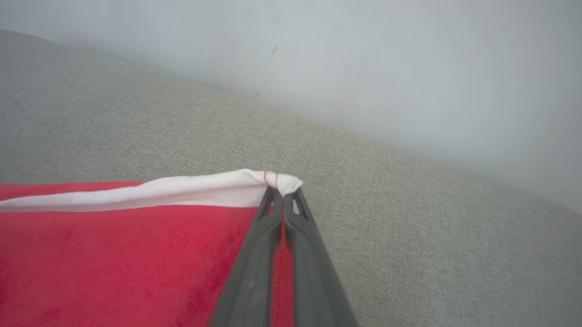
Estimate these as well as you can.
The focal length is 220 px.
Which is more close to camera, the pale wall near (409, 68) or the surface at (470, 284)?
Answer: surface at (470, 284)
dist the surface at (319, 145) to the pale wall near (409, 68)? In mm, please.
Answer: 184
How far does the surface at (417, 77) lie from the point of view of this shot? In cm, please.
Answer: 30.0
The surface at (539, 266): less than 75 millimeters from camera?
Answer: No.
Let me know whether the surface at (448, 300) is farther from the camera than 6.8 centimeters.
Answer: Yes.
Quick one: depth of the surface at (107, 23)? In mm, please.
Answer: 400
